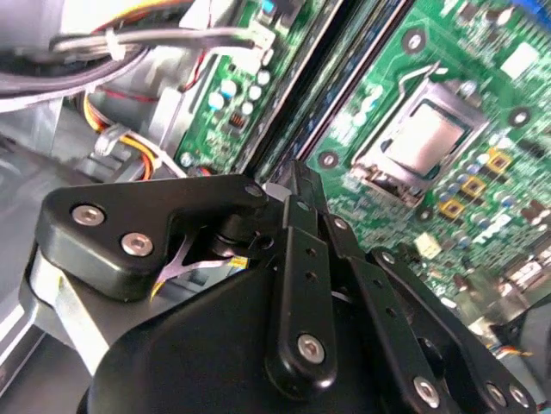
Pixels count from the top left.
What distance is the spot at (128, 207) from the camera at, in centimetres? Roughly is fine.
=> Roughly 8 centimetres.
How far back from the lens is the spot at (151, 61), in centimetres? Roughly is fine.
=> Roughly 19 centimetres.
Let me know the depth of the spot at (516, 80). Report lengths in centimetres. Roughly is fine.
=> Roughly 18 centimetres.
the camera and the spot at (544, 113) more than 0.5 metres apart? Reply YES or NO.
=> NO.
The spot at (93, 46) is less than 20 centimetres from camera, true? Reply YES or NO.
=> YES.
